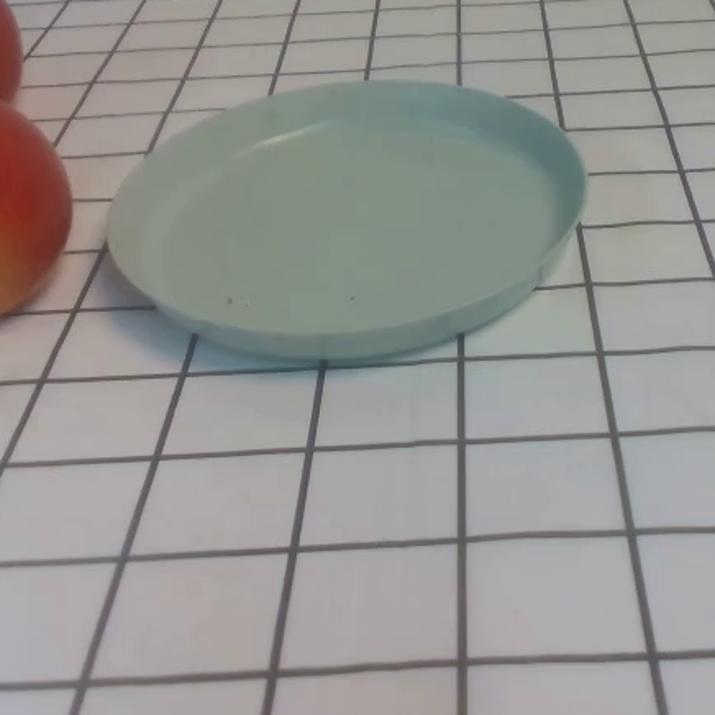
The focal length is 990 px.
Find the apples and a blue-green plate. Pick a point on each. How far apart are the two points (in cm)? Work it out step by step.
Apples: at (9, 195), depth ≈ 35.2 cm
Blue-green plate: at (345, 212), depth ≈ 43.1 cm
Gap across the image ≈ 10.6 cm
Depth gap = 43.1 - 35.2 = 7.9 cm
Total distance = √(gap across the image² + depth gap²) = √(10.6² + 7.9²) = 13.2 cm
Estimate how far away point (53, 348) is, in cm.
37.3
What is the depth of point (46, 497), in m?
0.32
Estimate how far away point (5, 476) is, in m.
0.33
